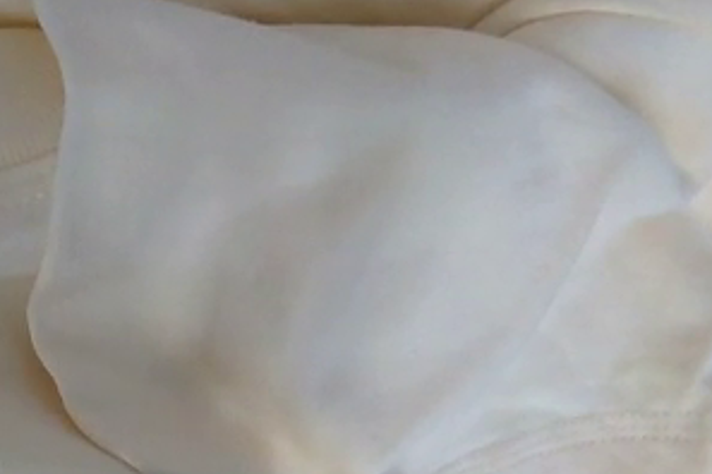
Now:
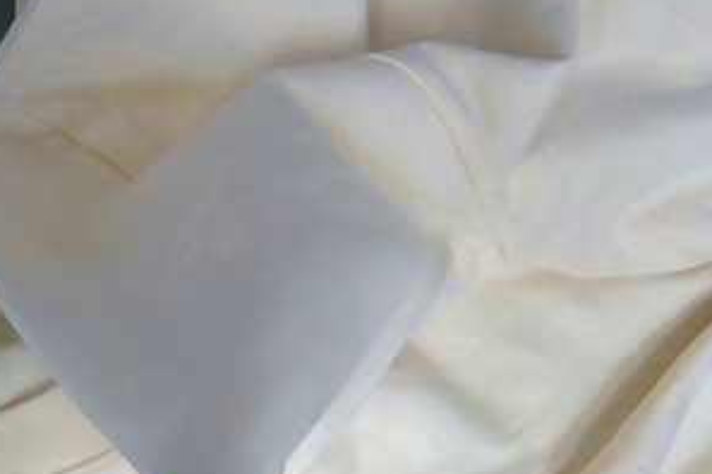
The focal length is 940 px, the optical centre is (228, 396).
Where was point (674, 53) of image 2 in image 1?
out of view
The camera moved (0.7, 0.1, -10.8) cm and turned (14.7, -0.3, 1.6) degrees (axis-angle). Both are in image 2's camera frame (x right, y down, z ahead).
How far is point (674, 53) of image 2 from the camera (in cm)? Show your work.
Match in image 1: out of view, so can't triangulate
Depth by eye: about 29.7 cm
